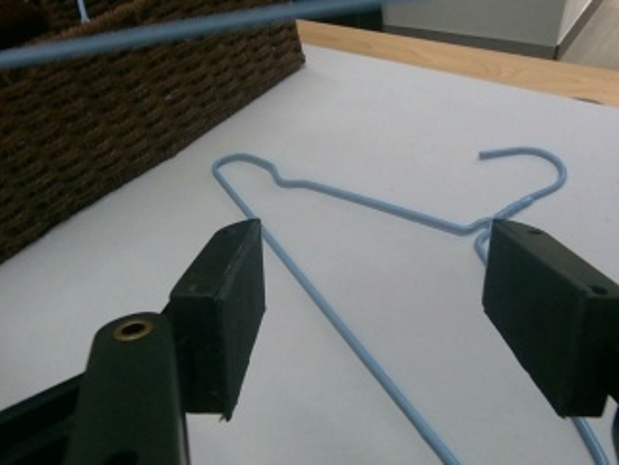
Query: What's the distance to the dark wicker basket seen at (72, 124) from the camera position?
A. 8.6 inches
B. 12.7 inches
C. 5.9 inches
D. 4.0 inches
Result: B. 12.7 inches
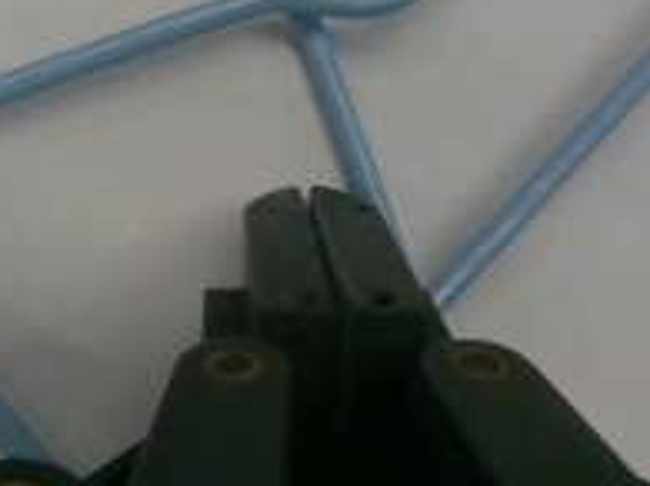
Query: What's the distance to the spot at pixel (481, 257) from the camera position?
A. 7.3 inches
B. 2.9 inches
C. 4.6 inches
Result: C. 4.6 inches
